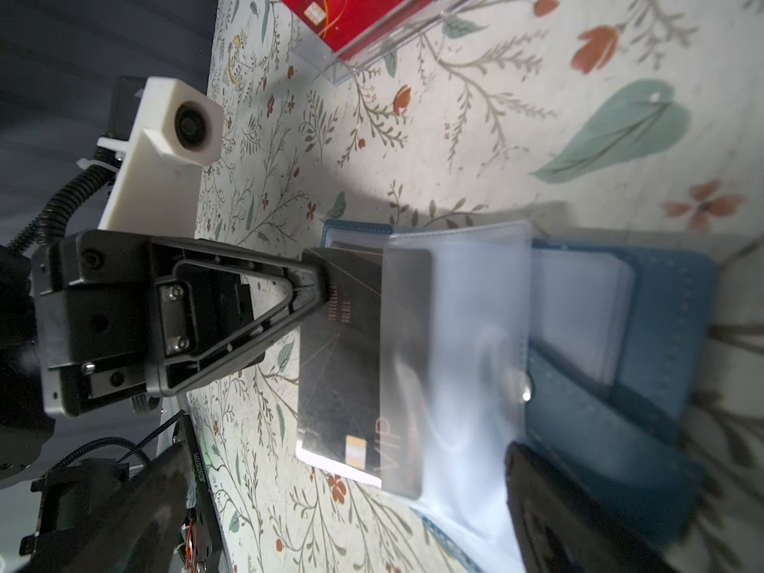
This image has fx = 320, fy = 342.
<question>Someone behind the camera is looking at the lifted translucent sleeve at 463,307. Which way should they turn their head to see the black credit card at 339,377, right or left?</question>
<answer>Left.</answer>
<question>A curtain drawn sideways across the camera's view hides the lifted translucent sleeve at 463,307 sooner than the black credit card at 339,377. Was it drawn from the left or right?</question>
<answer>Right.</answer>
<question>Would the right arm have the shorter reach to the blue card holder at 627,421, if arms stood at the photo's left and right edges?</question>
<answer>Yes.</answer>
